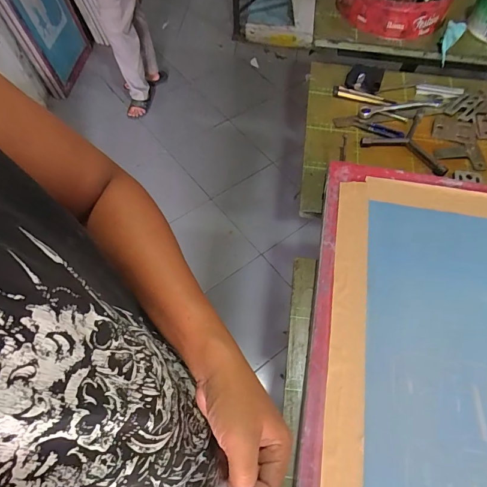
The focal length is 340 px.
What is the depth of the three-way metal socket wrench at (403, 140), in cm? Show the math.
Edge pixels: (415, 112), (445, 175)
Actual span across the line of sight ≈ 13.2 cm
Span in pixels = sqrt((445 - 415)^2 + (175 - 112)^2) = 70 px
Distance = focal length * actual span / span in pixels = 340 * 13.2 / 70 = 64.1 cm
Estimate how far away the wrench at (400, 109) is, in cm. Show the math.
Edge pixels: (358, 114), (442, 101)
Actual span across the line of sight ≈ 17.0 cm
Span in pixels = sqrt((442 - 358)^2 + (114 - 101)^2) = 85 px
Distance = focal length * actual span / span in pixels = 340 * 17.0 / 85 = 68.0 cm
